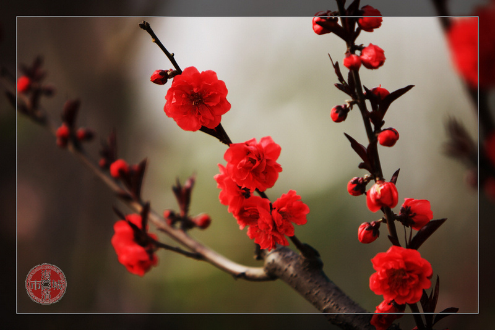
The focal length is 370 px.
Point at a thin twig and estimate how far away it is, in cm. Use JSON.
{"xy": [160, 44], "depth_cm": 22.1}
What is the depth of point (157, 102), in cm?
30.3
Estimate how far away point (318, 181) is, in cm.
29.4
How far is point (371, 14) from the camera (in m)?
0.216
